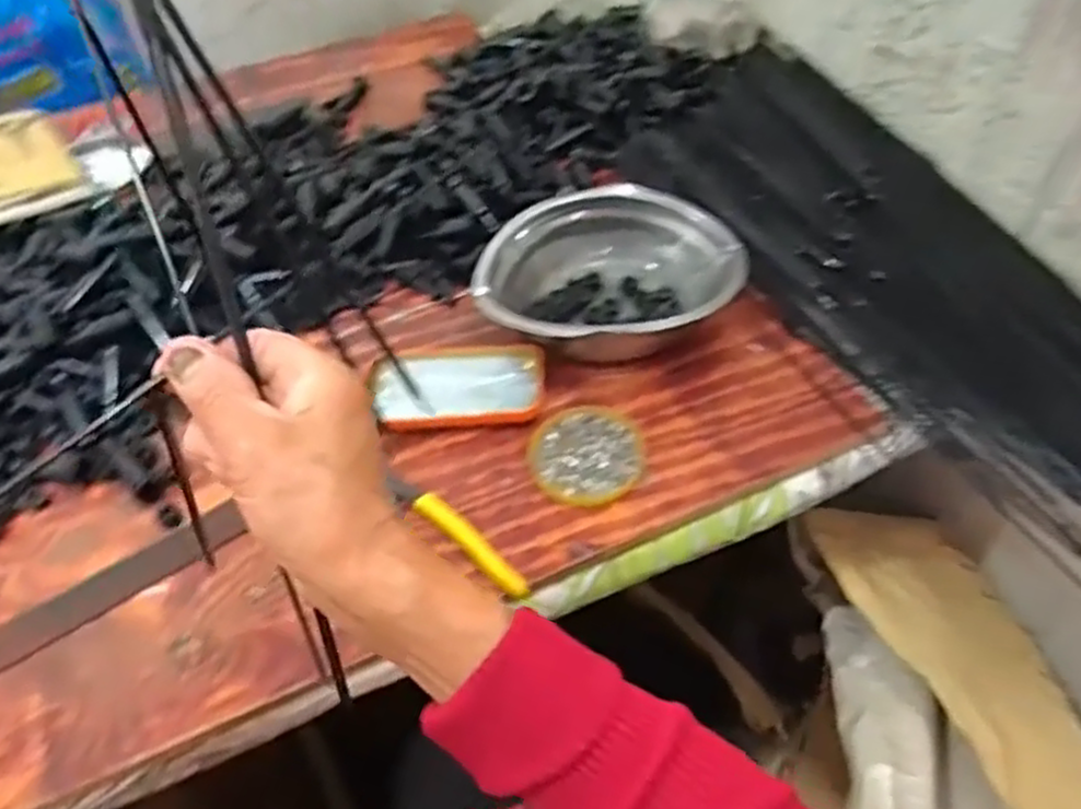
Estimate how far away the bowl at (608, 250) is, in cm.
70.0
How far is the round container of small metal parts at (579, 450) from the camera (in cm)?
59.7
